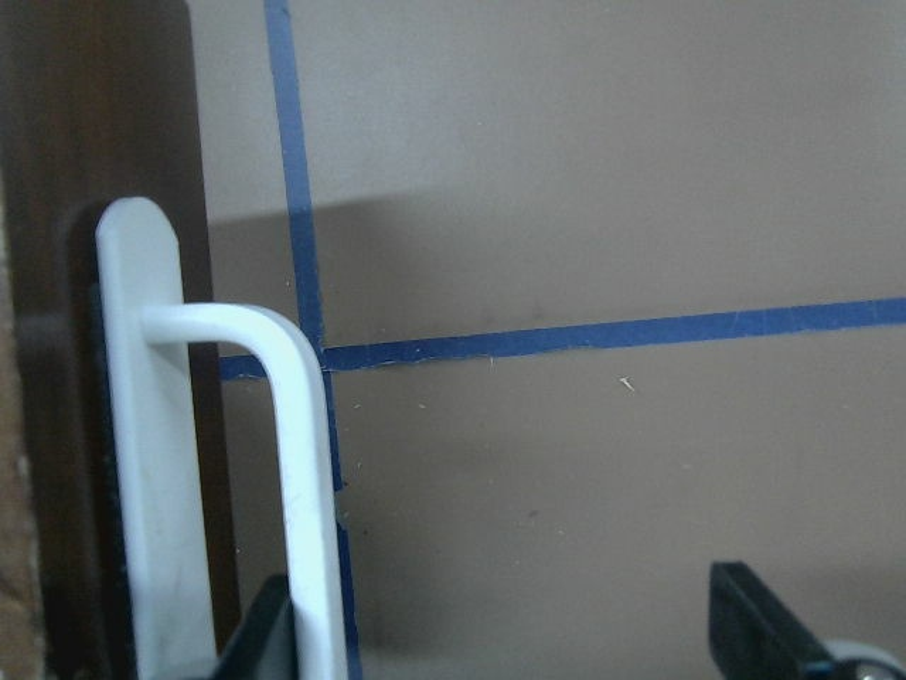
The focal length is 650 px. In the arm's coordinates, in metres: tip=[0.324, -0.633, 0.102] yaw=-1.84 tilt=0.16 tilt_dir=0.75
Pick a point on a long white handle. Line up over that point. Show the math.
Long white handle: at (149, 326)
Spot straight below the gripper: (521, 484)
Error right in the picture ≈ -0.066 m
Error up in the picture ≈ 0.063 m
Picture right, in the arm's axes = (cos(yaw), sin(yaw)) = (cos(-1.84), sin(-1.84)) = (-0.266, -0.964)
Picture up, in the arm's axes = (-sin(yaw), cos(yaw)) = (0.964, -0.266)
Move = error right × picture right + error up × picture up = -0.066 × (-0.266, -0.964) + 0.063 × (0.964, -0.266) = (0.078, 0.047) m
New position = tip + move = (0.324, -0.633) + (0.078, 0.047) = (0.402, -0.586) m
Distance to move = √(0.078² + 0.047²) = 0.091 m
Already lined up (within 0.02 m)? 0.091 ≥ 0.02, so no
